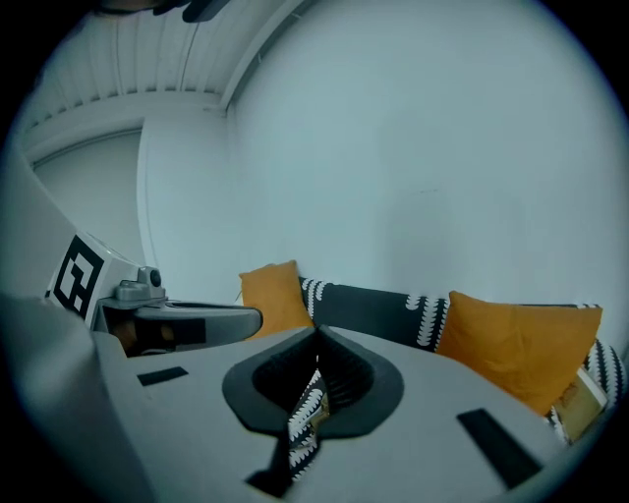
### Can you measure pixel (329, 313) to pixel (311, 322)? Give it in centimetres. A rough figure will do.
14 centimetres.

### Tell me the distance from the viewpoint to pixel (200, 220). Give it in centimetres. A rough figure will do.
139 centimetres.

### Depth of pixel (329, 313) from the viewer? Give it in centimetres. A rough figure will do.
77 centimetres.

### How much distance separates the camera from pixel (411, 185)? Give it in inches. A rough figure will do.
19 inches.

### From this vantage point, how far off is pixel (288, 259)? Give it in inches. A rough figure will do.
43 inches.

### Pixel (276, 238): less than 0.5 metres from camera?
No.

